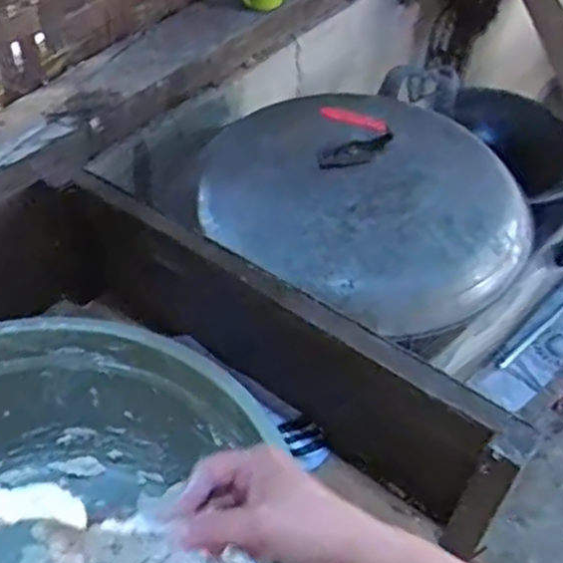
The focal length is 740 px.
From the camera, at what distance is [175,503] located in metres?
0.452

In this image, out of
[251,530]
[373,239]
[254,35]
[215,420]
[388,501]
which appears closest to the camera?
[251,530]

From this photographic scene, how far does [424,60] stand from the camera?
1.687 metres

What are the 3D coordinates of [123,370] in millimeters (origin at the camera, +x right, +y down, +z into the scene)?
(-144, 81, 660)

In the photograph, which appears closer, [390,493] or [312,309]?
[312,309]

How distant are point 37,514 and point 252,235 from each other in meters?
0.544

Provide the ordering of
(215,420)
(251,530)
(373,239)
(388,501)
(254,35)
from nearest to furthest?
(251,530) → (215,420) → (388,501) → (373,239) → (254,35)

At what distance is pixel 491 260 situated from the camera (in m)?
0.910

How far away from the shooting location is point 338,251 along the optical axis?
2.841 ft

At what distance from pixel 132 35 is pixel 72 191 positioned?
0.453 metres

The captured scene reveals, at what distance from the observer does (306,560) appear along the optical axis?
41.7 centimetres

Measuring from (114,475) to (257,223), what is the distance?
1.114 ft

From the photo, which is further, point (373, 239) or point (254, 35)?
point (254, 35)

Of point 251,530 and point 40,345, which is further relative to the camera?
point 40,345

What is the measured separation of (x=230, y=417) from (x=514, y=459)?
22.2 cm

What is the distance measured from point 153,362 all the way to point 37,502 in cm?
26.8

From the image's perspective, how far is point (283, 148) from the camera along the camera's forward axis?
959 millimetres

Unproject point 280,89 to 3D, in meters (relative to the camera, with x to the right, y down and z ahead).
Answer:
(-0.005, -0.338, 1.341)

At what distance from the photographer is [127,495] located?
71.3 centimetres

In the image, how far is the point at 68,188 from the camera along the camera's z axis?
0.775 metres

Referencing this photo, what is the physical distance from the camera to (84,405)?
0.704 meters

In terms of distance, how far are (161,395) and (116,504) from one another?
139 millimetres

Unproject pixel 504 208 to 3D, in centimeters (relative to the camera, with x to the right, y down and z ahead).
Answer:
(27.4, -8.9, 96.3)
